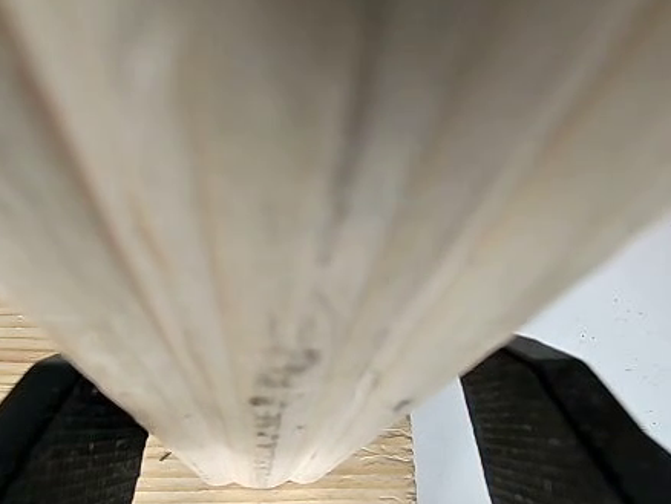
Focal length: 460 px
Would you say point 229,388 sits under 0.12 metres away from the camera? yes
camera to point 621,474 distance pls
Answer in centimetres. 5.6
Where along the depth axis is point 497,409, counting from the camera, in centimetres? 7.8
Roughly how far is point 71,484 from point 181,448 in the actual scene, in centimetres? 2.4
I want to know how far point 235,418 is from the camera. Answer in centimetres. 6.7
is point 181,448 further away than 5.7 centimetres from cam yes
